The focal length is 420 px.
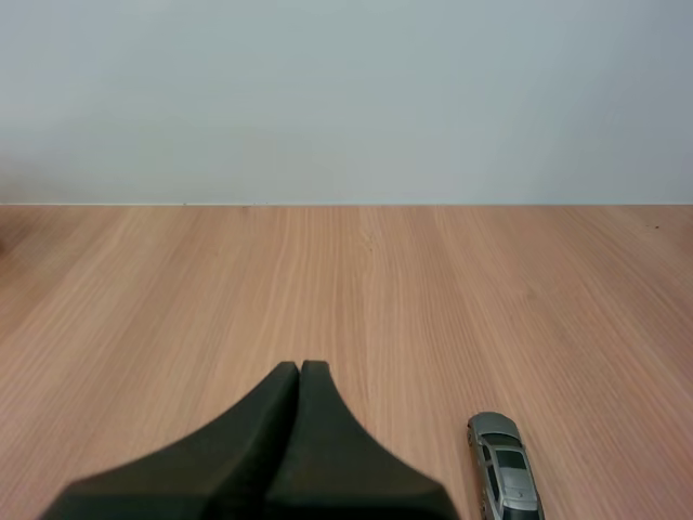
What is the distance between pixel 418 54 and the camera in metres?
0.397

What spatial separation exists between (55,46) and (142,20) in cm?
8.9

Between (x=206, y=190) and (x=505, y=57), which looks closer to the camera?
(x=505, y=57)

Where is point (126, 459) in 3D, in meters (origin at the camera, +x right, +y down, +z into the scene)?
(-0.124, 0.108, 0.230)

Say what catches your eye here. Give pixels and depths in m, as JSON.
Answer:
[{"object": "small silver toy car", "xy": [504, 471], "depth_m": 0.203}]

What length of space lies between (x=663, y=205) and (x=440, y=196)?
270 millimetres

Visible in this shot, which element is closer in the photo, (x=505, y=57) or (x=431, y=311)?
(x=431, y=311)

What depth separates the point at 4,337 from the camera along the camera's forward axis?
309 mm

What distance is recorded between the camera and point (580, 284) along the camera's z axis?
1.208 ft

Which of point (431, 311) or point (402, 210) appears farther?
point (402, 210)

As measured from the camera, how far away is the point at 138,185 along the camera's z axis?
0.475 metres

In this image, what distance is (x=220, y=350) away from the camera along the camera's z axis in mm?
300

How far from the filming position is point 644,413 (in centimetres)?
26.0

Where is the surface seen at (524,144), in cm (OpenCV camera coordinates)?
(18.9, -12.9, 45.1)

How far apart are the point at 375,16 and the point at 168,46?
195mm

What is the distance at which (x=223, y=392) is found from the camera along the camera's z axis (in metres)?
0.270

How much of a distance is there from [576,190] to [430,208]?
6.78 inches

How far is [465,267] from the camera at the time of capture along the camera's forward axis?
389 millimetres
